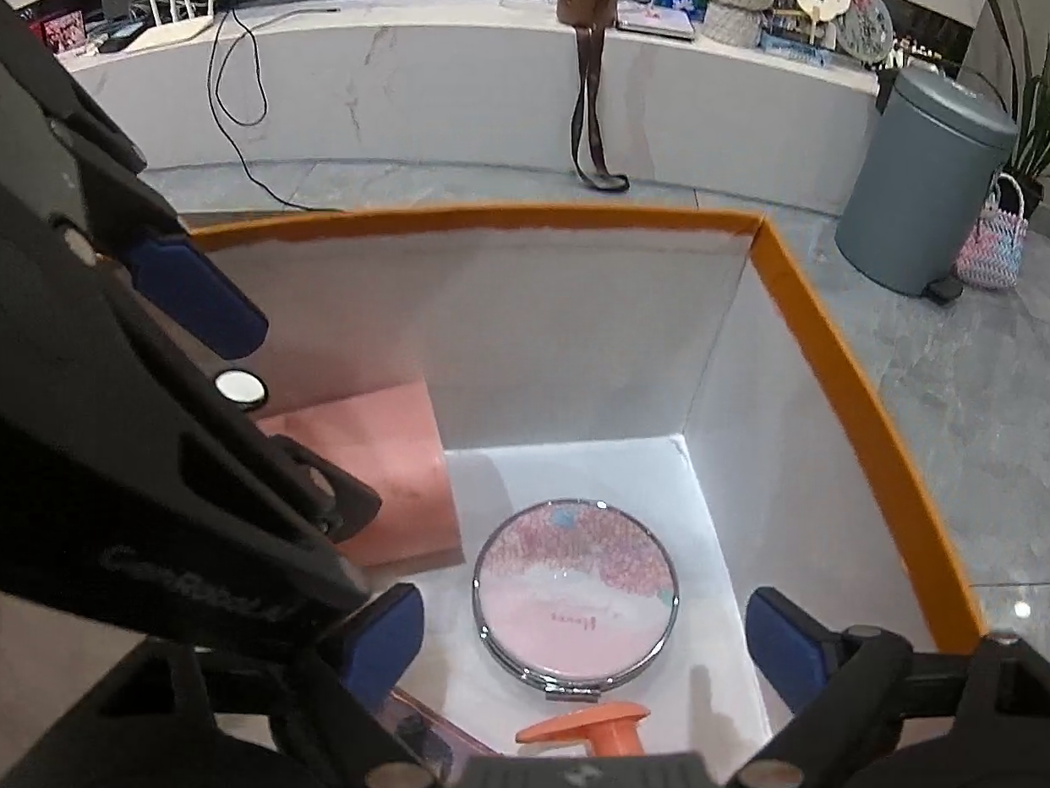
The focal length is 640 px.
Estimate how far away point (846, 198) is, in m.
1.173
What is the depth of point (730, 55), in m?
0.969
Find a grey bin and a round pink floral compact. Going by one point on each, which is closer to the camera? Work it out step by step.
Grey bin: at (942, 141), depth ≈ 84.0 cm
Round pink floral compact: at (576, 588), depth ≈ 21.1 cm
Comparison: 21.1 < 84.0
Closer: round pink floral compact
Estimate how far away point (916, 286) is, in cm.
107.8
